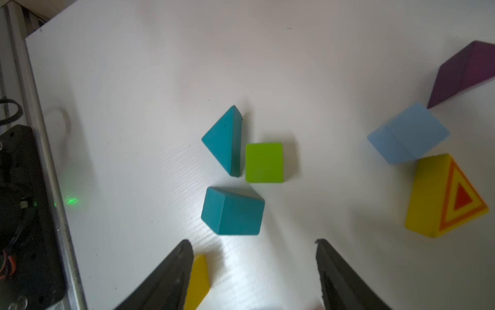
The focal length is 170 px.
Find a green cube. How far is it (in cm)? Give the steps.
Pixel: (264, 162)
Edge pixels: (245, 162), (283, 162)
Size in the image = 283 − 245 = 38 px
Real size ≈ 2.9 cm
Depth = focal length × real size ÷ size in the image = 170 × 2.9 ÷ 38 = 13.0 cm
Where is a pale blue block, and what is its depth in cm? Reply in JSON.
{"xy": [407, 134], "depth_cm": 12.7}
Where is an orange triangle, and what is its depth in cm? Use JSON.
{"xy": [441, 195], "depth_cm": 11.8}
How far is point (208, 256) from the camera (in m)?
0.157
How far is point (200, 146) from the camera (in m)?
0.176
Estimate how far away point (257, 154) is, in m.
0.138
